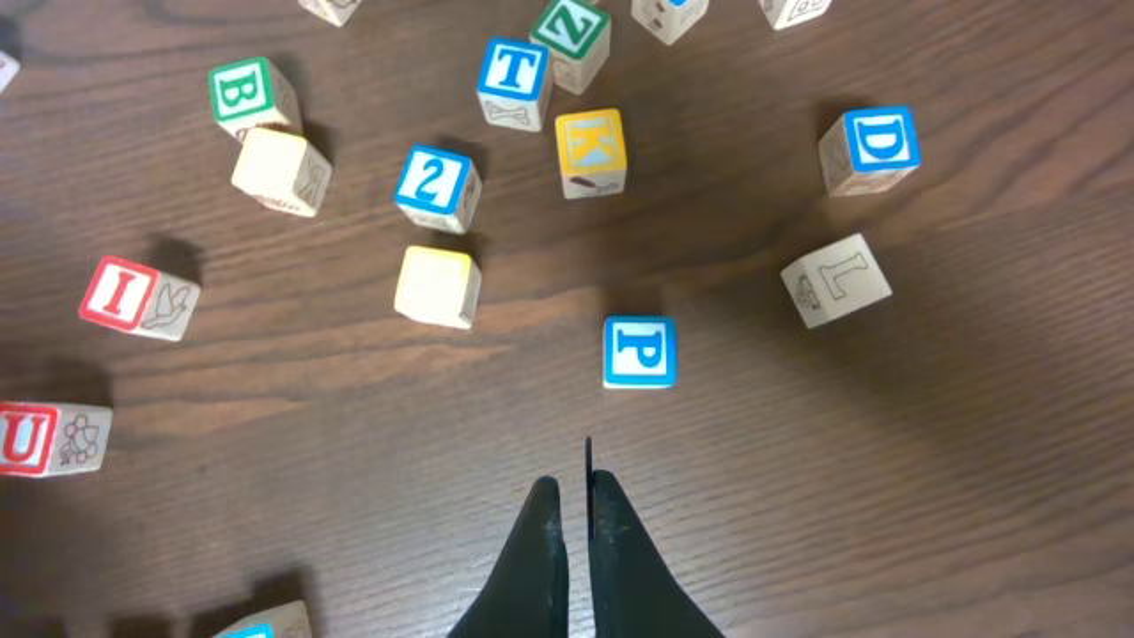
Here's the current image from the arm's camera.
<question>Approaching the yellow cube at (589, 132) to sweep it over to the yellow-faced cube at (280, 174): come at it from the left or right, in camera terms?</question>
<answer>Right</answer>
<question>Sweeping across the picture rightward, which of the yellow cube at (589, 132) or the red-faced cube at (139, 302) gets touched last?</question>
<answer>The yellow cube</answer>
